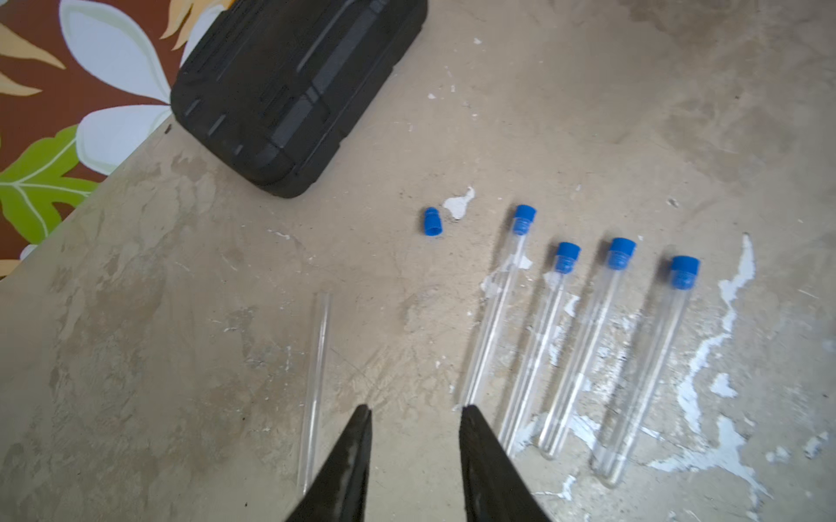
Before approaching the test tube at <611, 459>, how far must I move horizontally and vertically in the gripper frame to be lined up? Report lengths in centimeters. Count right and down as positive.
(13.7, 12.4)
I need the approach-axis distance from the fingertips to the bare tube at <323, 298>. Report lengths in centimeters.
15.8
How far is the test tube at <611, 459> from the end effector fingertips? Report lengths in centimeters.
19.4
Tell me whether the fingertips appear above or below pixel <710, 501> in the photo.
above
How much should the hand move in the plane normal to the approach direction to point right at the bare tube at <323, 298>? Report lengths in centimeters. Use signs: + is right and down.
(-8.4, 6.2)
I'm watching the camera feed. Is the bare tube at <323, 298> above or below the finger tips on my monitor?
above
